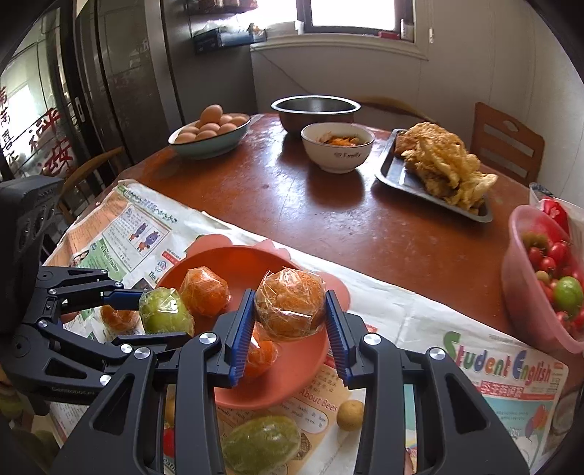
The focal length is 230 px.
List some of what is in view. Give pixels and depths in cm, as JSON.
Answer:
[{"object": "wrapped orange", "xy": [290, 307], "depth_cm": 10.2}]

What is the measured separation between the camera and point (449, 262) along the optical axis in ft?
0.683

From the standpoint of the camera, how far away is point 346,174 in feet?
1.095

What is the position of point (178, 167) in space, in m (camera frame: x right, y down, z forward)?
(-0.227, -0.150, 0.400)

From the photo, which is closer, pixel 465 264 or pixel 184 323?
pixel 184 323

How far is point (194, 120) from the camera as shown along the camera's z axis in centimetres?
77.7

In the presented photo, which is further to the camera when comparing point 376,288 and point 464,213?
point 464,213

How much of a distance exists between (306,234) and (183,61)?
0.871 m

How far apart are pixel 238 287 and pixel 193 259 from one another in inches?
2.03

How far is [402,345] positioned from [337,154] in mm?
247

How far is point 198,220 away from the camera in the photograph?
0.267 metres

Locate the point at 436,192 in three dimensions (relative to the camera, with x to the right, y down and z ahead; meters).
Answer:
(0.217, -0.072, 0.274)

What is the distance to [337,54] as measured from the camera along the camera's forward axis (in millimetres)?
790

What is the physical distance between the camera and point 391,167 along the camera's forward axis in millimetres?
347

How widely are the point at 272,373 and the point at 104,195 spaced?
0.502 metres

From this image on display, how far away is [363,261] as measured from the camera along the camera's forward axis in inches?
8.71

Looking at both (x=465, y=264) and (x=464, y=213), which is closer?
(x=465, y=264)

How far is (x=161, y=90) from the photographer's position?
0.575 meters
